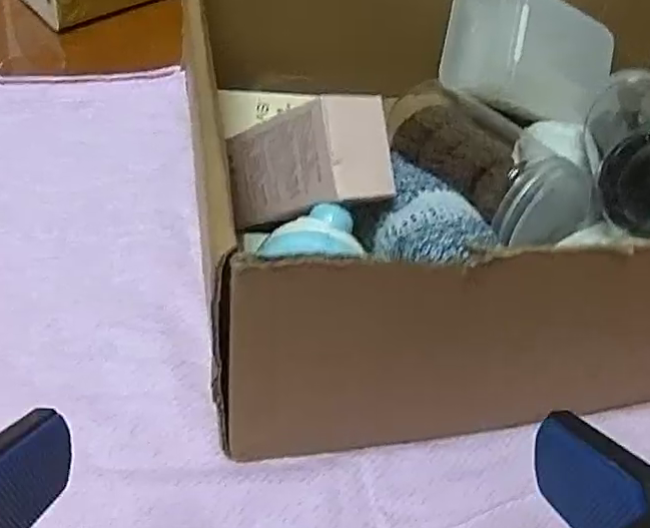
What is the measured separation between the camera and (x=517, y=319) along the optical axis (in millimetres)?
216

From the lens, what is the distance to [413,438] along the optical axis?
0.885 ft

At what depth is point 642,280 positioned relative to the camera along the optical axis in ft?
0.690

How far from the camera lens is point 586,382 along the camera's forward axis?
25.9 centimetres

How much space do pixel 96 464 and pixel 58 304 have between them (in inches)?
3.06

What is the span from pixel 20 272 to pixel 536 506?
233 millimetres

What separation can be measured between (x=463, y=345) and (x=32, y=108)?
0.923 ft

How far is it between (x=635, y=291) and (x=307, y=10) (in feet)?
0.757

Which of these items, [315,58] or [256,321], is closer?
[256,321]

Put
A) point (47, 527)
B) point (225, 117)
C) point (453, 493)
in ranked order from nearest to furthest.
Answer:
1. point (47, 527)
2. point (453, 493)
3. point (225, 117)

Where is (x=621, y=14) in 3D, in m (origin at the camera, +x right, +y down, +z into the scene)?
(0.175, -0.145, 0.398)

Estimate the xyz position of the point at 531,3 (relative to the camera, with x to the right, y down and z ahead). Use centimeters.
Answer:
(10.3, -12.8, 34.5)

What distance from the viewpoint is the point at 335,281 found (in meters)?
0.190

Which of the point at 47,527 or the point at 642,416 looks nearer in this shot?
the point at 47,527

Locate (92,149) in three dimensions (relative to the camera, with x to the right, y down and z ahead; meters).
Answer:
(-0.118, -0.058, 0.365)

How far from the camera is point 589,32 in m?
0.369

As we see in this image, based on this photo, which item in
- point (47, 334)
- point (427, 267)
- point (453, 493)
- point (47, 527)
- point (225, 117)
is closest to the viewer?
point (427, 267)

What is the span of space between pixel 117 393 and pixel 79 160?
14.0 centimetres

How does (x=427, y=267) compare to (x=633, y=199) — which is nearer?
(x=427, y=267)

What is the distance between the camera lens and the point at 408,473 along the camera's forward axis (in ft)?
0.870

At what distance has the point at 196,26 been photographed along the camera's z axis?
0.841 ft

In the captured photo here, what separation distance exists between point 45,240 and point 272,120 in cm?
12.1

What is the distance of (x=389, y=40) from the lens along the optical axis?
39.0cm
